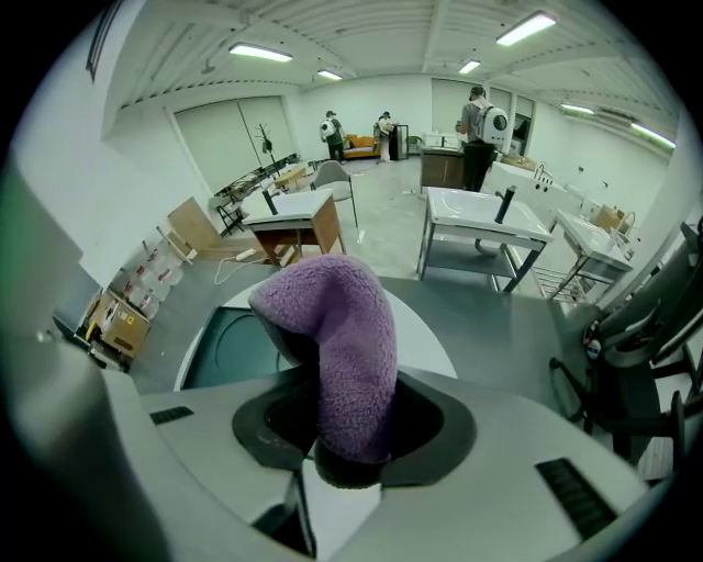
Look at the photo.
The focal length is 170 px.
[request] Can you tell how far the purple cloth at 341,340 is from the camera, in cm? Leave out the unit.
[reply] 8.0
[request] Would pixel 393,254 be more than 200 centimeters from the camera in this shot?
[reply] No.
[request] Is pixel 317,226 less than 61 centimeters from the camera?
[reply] No.
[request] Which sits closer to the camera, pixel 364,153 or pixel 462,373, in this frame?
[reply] pixel 462,373
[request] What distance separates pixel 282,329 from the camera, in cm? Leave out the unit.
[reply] 7.6
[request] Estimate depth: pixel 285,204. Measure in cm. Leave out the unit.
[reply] 109.0
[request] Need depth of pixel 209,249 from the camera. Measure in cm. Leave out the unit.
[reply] 214.2
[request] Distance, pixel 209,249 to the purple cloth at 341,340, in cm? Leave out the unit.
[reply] 317.9
